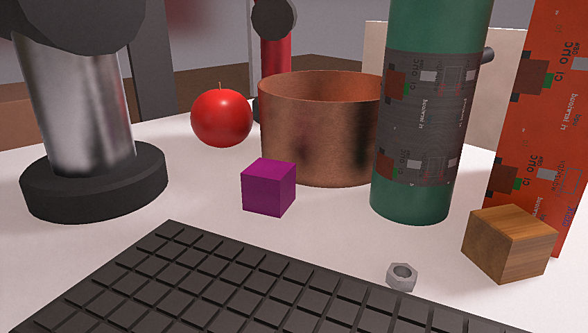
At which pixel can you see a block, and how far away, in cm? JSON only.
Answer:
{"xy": [268, 186], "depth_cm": 32.9}

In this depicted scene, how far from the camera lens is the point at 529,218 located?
0.878ft

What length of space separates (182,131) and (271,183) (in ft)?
0.927

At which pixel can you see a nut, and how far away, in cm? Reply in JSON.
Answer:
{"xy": [403, 272], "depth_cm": 26.6}

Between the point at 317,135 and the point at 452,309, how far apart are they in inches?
7.91

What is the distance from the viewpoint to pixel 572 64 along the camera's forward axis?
24.0cm

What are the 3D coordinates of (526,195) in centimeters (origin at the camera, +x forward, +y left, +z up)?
(28.3, -18.1, -2.2)

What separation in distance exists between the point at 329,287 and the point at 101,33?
0.261m

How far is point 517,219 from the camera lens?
266 millimetres

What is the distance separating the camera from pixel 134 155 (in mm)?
372

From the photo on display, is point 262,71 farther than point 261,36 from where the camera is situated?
Yes

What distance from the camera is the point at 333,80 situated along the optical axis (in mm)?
505

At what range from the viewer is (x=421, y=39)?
0.267 metres

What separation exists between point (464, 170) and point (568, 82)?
0.659 ft

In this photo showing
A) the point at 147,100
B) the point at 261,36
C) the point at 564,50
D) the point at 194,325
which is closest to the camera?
the point at 194,325

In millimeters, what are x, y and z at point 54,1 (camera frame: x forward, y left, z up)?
(259, 170, 118)

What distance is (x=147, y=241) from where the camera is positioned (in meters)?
0.279

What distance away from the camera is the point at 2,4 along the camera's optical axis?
0.259 meters

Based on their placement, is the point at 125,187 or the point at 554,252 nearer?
the point at 554,252

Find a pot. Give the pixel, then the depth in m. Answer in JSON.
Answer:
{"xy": [323, 127], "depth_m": 0.362}
